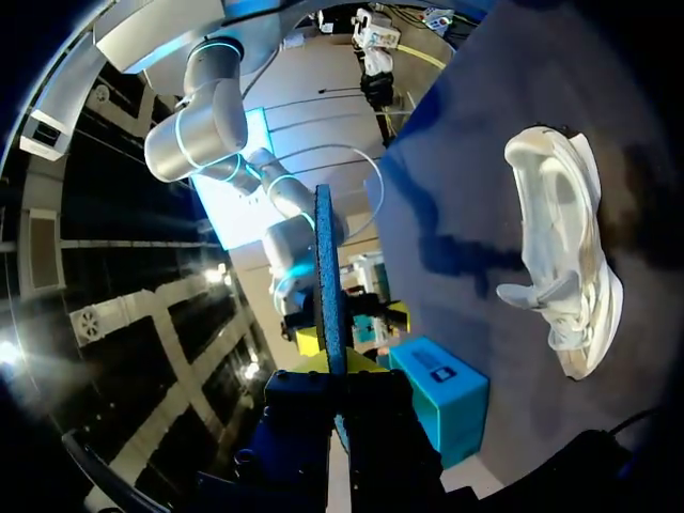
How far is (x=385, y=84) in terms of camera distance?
5.491 ft

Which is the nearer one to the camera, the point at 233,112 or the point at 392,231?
the point at 233,112

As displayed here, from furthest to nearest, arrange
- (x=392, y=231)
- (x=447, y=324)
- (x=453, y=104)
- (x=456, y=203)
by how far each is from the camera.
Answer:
(x=392, y=231) → (x=447, y=324) → (x=456, y=203) → (x=453, y=104)

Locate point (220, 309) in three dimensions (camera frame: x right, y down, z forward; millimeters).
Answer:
(-3059, 1216, 5129)

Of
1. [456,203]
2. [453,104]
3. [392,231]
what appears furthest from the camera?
[392,231]

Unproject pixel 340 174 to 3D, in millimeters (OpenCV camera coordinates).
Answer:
(1, -850, 2095)

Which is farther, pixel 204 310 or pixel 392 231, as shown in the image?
pixel 204 310

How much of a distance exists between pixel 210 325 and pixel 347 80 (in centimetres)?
543.7

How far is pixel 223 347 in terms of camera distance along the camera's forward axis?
15.914 ft

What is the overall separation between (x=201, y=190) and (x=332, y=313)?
177.8 cm

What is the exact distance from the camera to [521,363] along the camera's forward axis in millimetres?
280

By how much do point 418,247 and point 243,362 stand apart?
6280mm

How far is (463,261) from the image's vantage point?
439 millimetres

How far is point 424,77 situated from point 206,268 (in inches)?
221.99

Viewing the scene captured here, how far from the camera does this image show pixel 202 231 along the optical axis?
4902 millimetres

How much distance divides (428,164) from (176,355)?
4842mm

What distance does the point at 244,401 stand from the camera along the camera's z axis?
15.833ft

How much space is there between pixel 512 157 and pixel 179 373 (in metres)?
4.984

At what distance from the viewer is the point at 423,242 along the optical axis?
605 mm

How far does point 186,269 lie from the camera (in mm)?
4200

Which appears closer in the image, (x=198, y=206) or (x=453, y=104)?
(x=453, y=104)

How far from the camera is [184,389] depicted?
10.206 feet

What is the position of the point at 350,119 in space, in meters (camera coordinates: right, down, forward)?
(0.101, -1.476, 2.006)
